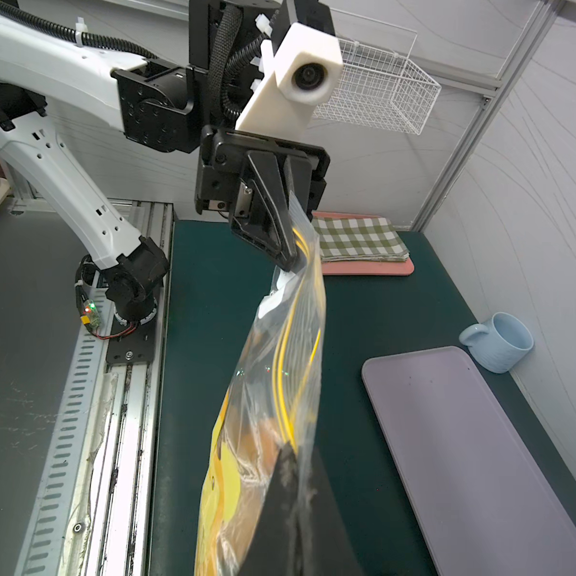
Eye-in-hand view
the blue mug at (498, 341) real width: 4.8 inches.
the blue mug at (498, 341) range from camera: 26.6 inches.
